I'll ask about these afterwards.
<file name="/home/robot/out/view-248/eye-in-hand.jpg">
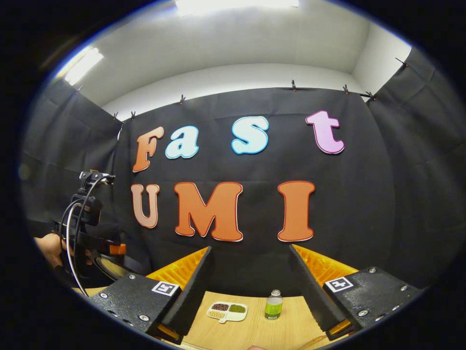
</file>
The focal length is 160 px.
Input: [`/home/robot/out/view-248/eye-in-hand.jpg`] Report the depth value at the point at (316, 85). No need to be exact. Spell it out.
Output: Ninety-seven centimetres
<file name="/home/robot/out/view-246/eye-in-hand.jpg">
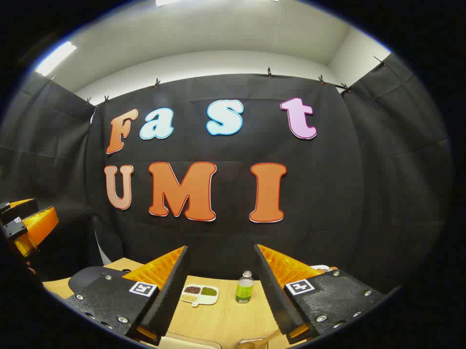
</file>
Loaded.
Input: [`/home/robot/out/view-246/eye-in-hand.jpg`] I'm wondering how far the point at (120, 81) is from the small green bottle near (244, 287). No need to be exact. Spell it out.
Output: One hundred ninety-four centimetres
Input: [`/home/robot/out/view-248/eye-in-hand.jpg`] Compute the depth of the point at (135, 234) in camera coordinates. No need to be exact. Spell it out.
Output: Eighty centimetres
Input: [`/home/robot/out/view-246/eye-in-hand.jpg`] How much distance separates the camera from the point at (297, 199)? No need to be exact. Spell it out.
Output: Sixty-six centimetres
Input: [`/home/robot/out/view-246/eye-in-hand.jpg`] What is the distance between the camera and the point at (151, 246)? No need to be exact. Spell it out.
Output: Sixty-eight centimetres
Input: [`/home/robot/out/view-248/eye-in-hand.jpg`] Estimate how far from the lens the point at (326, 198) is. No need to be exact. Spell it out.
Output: Fifty-eight centimetres
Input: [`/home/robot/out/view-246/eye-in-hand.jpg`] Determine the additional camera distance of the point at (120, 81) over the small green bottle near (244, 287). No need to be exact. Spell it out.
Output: Fifty-five centimetres
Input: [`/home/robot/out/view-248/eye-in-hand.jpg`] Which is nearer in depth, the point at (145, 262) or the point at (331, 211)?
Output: The point at (331, 211)
